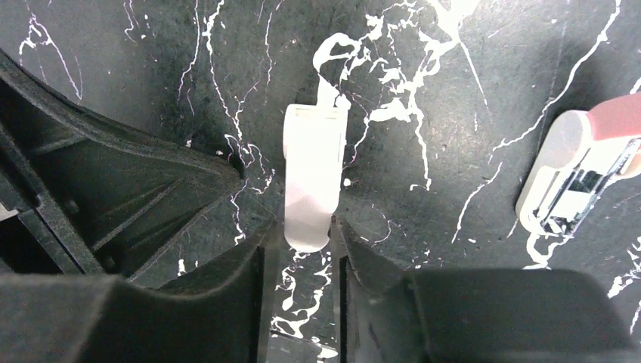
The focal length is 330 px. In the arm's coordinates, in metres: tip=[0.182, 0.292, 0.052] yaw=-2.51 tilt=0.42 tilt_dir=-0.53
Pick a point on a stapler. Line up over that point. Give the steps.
Stapler: pixel (588, 158)
Going straight down, the gripper lands at: (304, 222)
Gap right in the picture ≈ 0.116 m
Gap up in the picture ≈ 0.033 m
Picture right, in the arm's axes = (cos(yaw), sin(yaw)) = (cos(-2.51), sin(-2.51)) = (-0.807, -0.590)
Picture up, in the arm's axes = (-sin(yaw), cos(yaw)) = (0.590, -0.807)
Move = gap right × picture right + gap up × picture up = 0.116 × (-0.807, -0.590) + 0.033 × (0.590, -0.807) = (-0.074, -0.095) m
New position = tip + move = (0.182, 0.292) + (-0.074, -0.095) = (0.108, 0.197) m
Distance to move = √((-0.074)² + (-0.095)²) = 0.120 m
Lined up before moving (within 0.02 m)? 0.120 ≥ 0.02, so no
